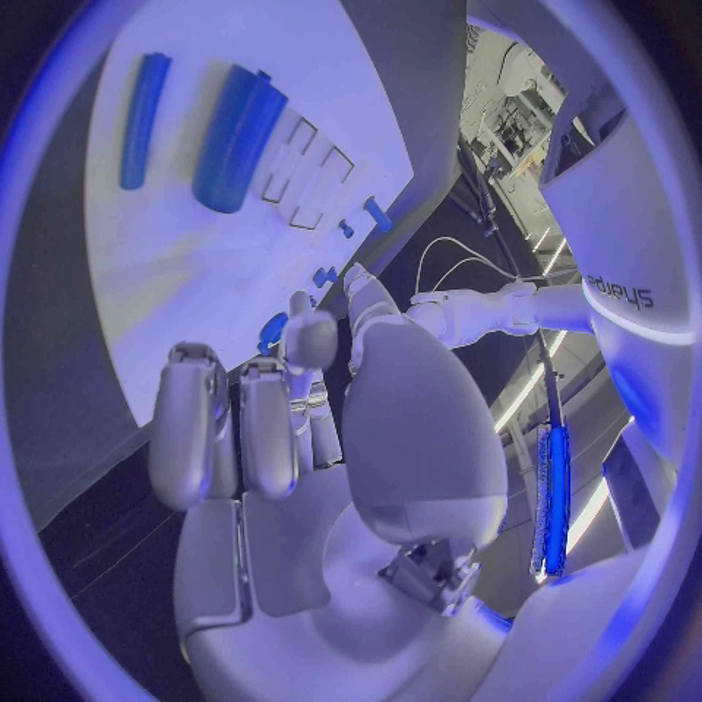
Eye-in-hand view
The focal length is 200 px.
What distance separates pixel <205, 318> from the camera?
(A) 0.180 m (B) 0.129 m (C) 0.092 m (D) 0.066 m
A
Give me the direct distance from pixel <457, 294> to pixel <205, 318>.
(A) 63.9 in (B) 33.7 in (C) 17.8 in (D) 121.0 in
C
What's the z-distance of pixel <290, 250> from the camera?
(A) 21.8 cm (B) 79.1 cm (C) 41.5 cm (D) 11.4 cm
A
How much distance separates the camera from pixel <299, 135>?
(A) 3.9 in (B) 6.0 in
A
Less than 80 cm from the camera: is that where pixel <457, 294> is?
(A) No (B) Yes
B
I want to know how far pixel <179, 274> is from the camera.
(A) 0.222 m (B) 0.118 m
B
